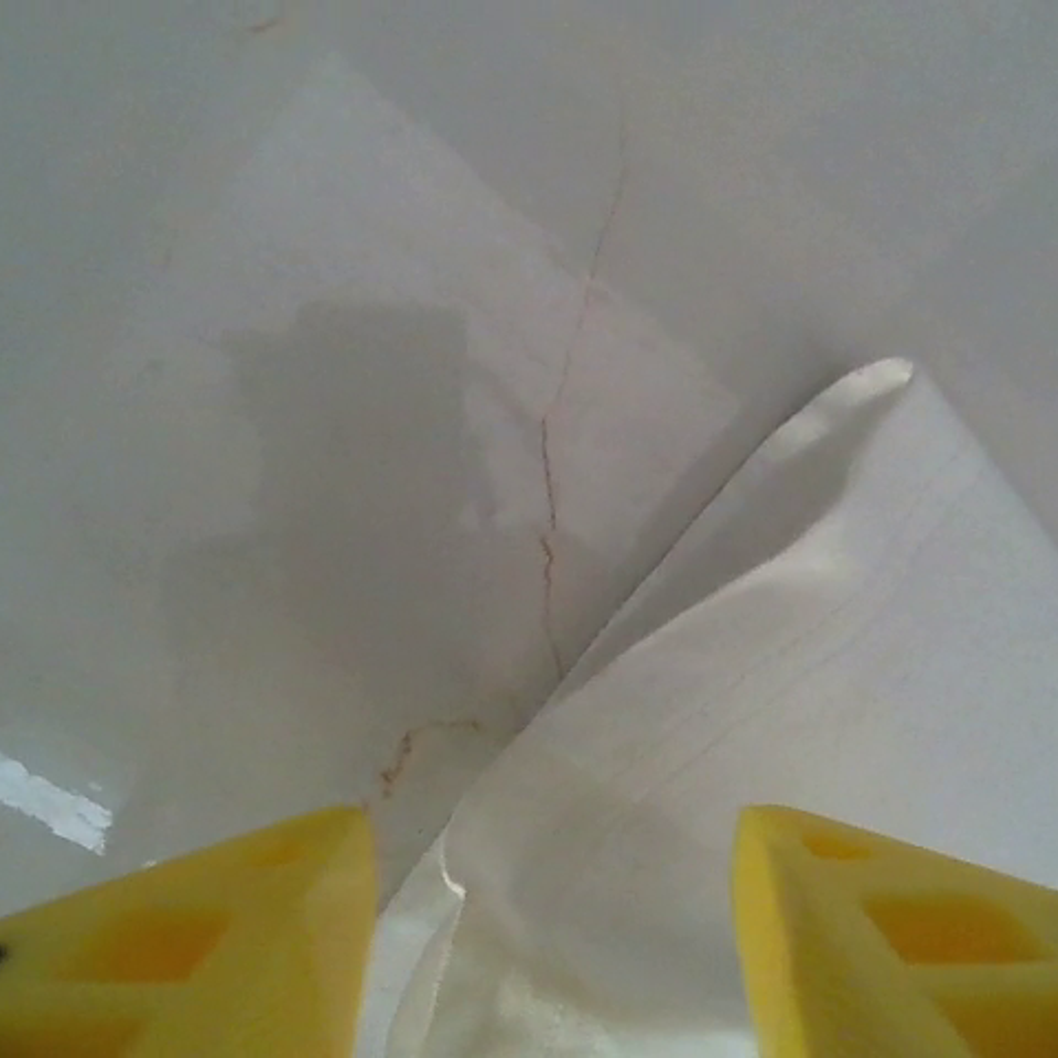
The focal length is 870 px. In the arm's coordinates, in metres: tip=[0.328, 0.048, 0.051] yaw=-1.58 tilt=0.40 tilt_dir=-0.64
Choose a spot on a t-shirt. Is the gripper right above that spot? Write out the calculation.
T-shirt: pixel (847, 728)
Where the gripper would land: (499, 744)
Error right in the picture ≈ 0.056 m
Error up in the picture ≈ -0.003 m
Picture right, in the arm's axes = (cos(yaw), sin(yaw)) = (cos(-1.58), sin(-1.58)) = (-0.009, -1.000)
Picture up, in the arm's axes = (-sin(yaw), cos(yaw)) = (1.000, -0.009)
Move = error right × picture right + error up × picture up = 0.056 × (-0.009, -1.000) + (-0.003) × (1.000, -0.009) = (-0.004, -0.056) m
Target = tip + move = (0.328, 0.048) + (-0.004, -0.056) = (0.324, -0.008) m
Distance to move = √((-0.004)² + (-0.056)²) = 0.056 m
Lined up (within 0.02 m)? 0.056 ≥ 0.02, so no
